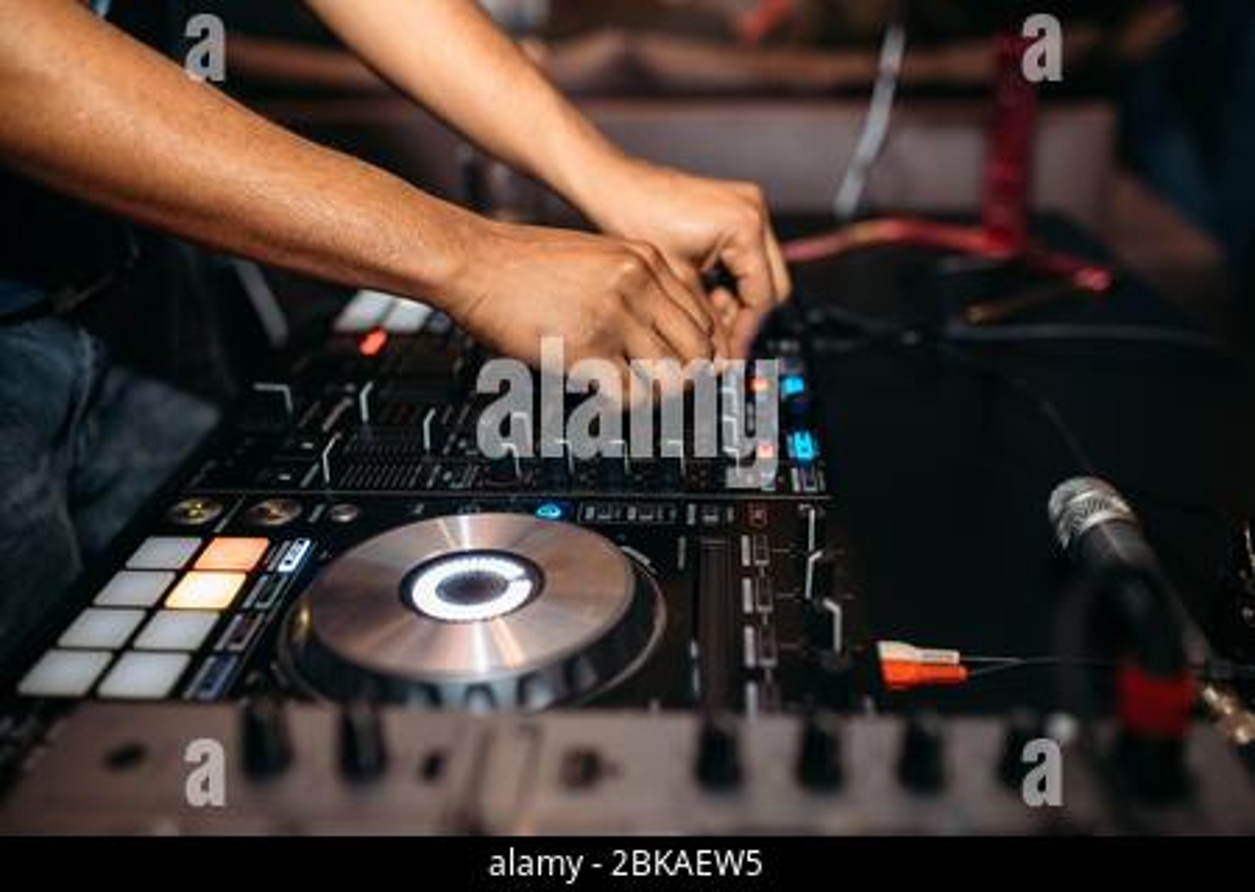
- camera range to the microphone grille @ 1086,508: 106.5 cm
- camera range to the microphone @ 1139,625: 78.2 cm
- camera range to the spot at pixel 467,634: 92.8 cm
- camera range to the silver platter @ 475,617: 94.5 cm
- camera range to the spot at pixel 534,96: 140.7 cm
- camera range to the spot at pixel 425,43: 142.6 cm
